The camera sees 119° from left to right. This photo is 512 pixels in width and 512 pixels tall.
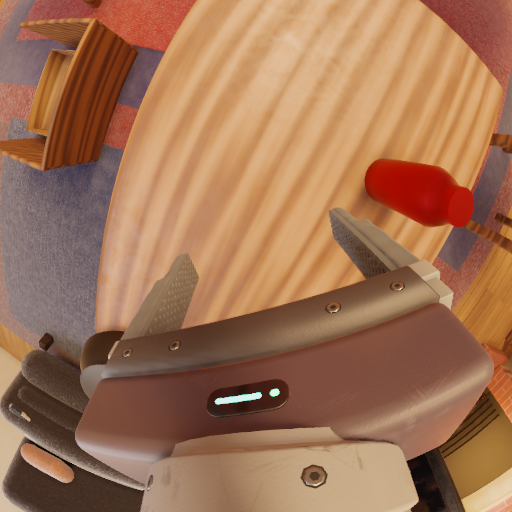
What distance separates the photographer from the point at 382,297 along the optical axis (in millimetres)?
63

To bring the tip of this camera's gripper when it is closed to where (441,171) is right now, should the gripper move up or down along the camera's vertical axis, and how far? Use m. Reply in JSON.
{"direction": "up", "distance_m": 0.087}

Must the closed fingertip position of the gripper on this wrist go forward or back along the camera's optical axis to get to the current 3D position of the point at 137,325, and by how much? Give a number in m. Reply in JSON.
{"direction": "back", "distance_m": 0.076}

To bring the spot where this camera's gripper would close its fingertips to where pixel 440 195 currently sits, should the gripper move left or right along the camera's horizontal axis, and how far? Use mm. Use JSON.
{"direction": "right", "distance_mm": 190}

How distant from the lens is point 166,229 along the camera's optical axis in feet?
1.241

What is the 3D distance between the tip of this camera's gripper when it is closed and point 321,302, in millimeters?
118

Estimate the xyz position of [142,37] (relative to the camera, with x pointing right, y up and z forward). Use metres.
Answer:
(-0.380, 0.732, 0.531)

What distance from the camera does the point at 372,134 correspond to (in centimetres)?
32.2

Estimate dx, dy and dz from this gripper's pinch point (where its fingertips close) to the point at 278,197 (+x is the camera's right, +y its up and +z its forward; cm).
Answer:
(3.0, 8.0, 17.8)

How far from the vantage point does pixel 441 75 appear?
0.875 ft

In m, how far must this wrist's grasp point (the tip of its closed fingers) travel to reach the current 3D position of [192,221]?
0.220

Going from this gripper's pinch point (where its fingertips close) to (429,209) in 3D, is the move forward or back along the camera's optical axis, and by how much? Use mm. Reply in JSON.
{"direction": "forward", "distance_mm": 33}

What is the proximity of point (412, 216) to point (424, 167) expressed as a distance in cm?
6.1

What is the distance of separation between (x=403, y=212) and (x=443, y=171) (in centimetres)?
7.7

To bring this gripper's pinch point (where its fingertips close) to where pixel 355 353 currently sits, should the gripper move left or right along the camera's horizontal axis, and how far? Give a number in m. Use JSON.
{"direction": "right", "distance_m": 0.019}

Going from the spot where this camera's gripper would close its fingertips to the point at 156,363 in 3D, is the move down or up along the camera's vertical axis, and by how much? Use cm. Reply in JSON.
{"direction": "down", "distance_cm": 4.1}

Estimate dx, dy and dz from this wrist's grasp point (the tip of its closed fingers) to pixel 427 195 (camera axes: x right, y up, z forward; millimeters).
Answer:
(181, 57, 30)

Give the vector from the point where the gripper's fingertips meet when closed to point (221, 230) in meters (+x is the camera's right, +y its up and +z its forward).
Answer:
(-0.058, 0.032, 0.197)

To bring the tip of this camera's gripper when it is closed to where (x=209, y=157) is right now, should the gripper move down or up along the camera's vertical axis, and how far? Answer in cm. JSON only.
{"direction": "up", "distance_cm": 13.5}

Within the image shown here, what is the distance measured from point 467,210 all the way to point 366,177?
0.178m
